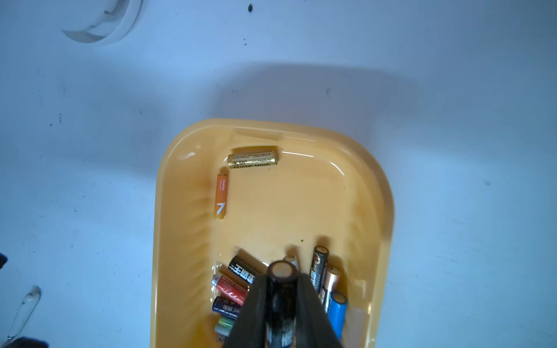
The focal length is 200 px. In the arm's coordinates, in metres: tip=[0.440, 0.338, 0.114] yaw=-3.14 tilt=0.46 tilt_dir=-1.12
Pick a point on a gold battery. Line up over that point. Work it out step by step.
Gold battery: at (256, 158)
Going straight down, the gripper lands at: (278, 284)
Offset right in the picture ≈ -0.039 m
Offset up in the picture ≈ 0.058 m
Picture right, in the arm's axes = (cos(yaw), sin(yaw)) = (cos(-3.14), sin(-3.14)) = (-1.000, -0.002)
Picture up, in the arm's axes = (-sin(yaw), cos(yaw)) = (0.002, -1.000)
Move = offset right × picture right + offset up × picture up = -0.039 × (-1.000, -0.002) + 0.058 × (0.002, -1.000) = (0.039, -0.058) m
Target = tip + move = (0.440, 0.338) + (0.039, -0.058) = (0.479, 0.280) m
Distance to move = √(0.039² + (-0.058)²) = 0.070 m
Already lined up (within 0.02 m)? 0.070 ≥ 0.02, so no
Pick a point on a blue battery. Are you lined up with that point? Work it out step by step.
Blue battery: at (339, 302)
Going straight down, the gripper lands at: (278, 284)
Offset right in the picture ≈ 0.037 m
Offset up in the picture ≈ -0.057 m
Picture right, in the arm's axes = (cos(yaw), sin(yaw)) = (cos(-3.14), sin(-3.14)) = (-1.000, -0.002)
Picture up, in the arm's axes = (-sin(yaw), cos(yaw)) = (0.002, -1.000)
Move = offset right × picture right + offset up × picture up = 0.037 × (-1.000, -0.002) + (-0.057) × (0.002, -1.000) = (-0.037, 0.057) m
Target = tip + move = (0.440, 0.338) + (-0.037, 0.057) = (0.403, 0.395) m
Distance to move = √((-0.037)² + 0.057²) = 0.068 m
Lined up (within 0.02 m)? 0.068 ≥ 0.02, so no
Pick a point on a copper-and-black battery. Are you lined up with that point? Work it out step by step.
Copper-and-black battery: at (318, 268)
Going straight down, the gripper lands at: (278, 284)
Offset right in the picture ≈ 0.019 m
Offset up in the picture ≈ -0.034 m, after correcting for the viewing angle (in raw pixels, the point is above the landing spot)
Picture right, in the arm's axes = (cos(yaw), sin(yaw)) = (cos(-3.14), sin(-3.14)) = (-1.000, -0.002)
Picture up, in the arm's axes = (-sin(yaw), cos(yaw)) = (0.002, -1.000)
Move = offset right × picture right + offset up × picture up = 0.019 × (-1.000, -0.002) + (-0.034) × (0.002, -1.000) = (-0.019, 0.034) m
Target = tip + move = (0.440, 0.338) + (-0.019, 0.034) = (0.421, 0.372) m
Distance to move = √((-0.019)² + 0.034²) = 0.039 m
Lined up (within 0.02 m)? 0.039 ≥ 0.02, so no
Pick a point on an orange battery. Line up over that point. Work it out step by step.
Orange battery: at (221, 178)
Going straight down, the gripper lands at: (278, 284)
Offset right in the picture ≈ -0.076 m
Offset up in the picture ≈ 0.040 m
Picture right, in the arm's axes = (cos(yaw), sin(yaw)) = (cos(-3.14), sin(-3.14)) = (-1.000, -0.002)
Picture up, in the arm's axes = (-sin(yaw), cos(yaw)) = (0.002, -1.000)
Move = offset right × picture right + offset up × picture up = -0.076 × (-1.000, -0.002) + 0.040 × (0.002, -1.000) = (0.076, -0.040) m
Target = tip + move = (0.440, 0.338) + (0.076, -0.040) = (0.516, 0.298) m
Distance to move = √(0.076² + (-0.040)²) = 0.086 m
Already lined up (within 0.02 m)? 0.086 ≥ 0.02, so no
